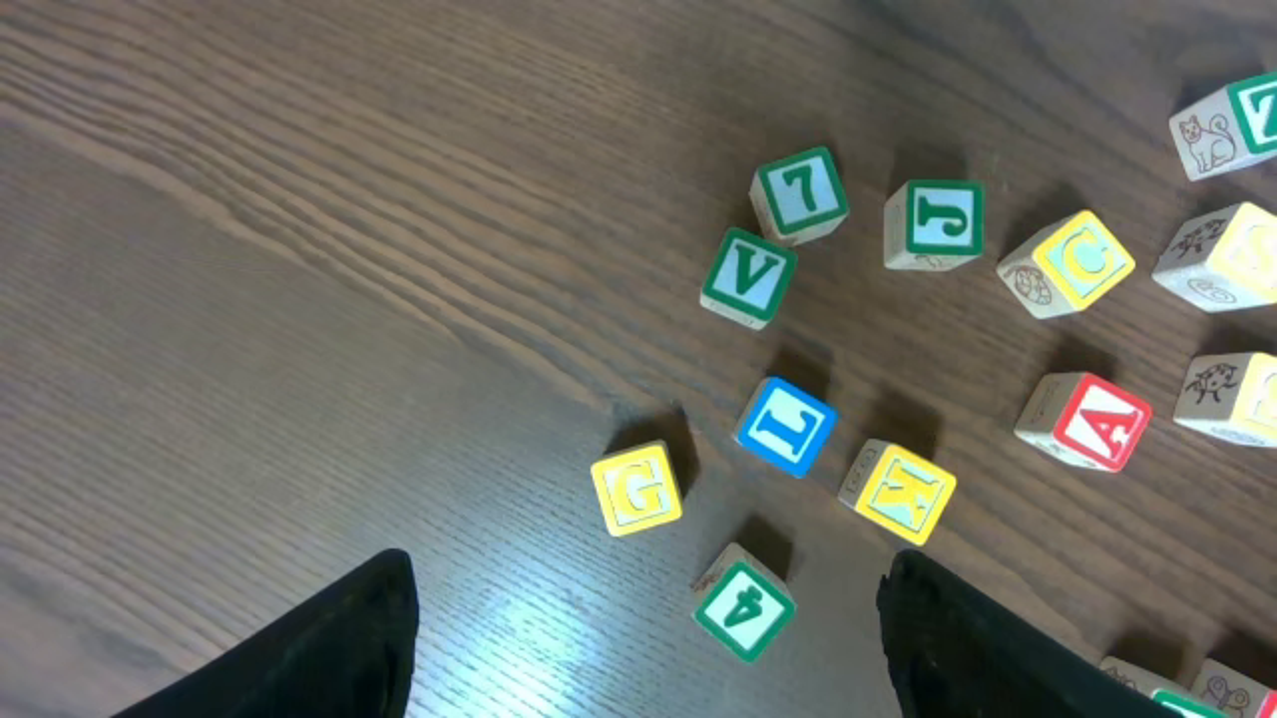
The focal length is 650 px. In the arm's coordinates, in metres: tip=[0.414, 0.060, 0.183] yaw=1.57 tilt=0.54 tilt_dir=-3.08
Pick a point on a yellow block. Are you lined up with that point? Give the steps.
Yellow block: at (635, 487)
Going straight down, the gripper lands at: (654, 480)
Error right in the picture ~ -0.007 m
Error up in the picture ~ -0.002 m
Picture right, in the arm's axes = (cos(yaw), sin(yaw)) = (cos(1.57), sin(1.57)) = (0.001, 1.000)
Picture up, in the arm's axes = (-sin(yaw), cos(yaw)) = (-1.000, 0.001)
Move = error right * picture right + error up * picture up = -0.007 * (0.001, 1.000) + (-0.002) * (-1.000, 0.001) = (0.002, -0.007) m
Target = tip + move = (0.414, 0.060) + (0.002, -0.007) = (0.416, 0.053) m
Length of the move = sqrt(0.002**2 + (-0.007)**2) = 0.007 m
Lined up (within 0.02 m)? 0.007 < 0.02, so yes
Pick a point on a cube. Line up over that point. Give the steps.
Cube: at (1070, 262)
Going straight down, the gripper lands at: (654, 480)
Error right in the picture ~ 0.161 m
Error up in the picture ~ 0.086 m
Picture right, in the arm's axes = (cos(yaw), sin(yaw)) = (cos(1.57), sin(1.57)) = (0.001, 1.000)
Picture up, in the arm's axes = (-sin(yaw), cos(yaw)) = (-1.000, 0.001)
Move = error right * picture right + error up * picture up = 0.161 * (0.001, 1.000) + 0.086 * (-1.000, 0.001) = (-0.086, 0.161) m
Target = tip + move = (0.414, 0.060) + (-0.086, 0.161) = (0.328, 0.221) m
Length of the move = sqrt((-0.086)**2 + 0.161**2) = 0.183 m
Already lined up (within 0.02 m)? 0.183 >= 0.02, so no
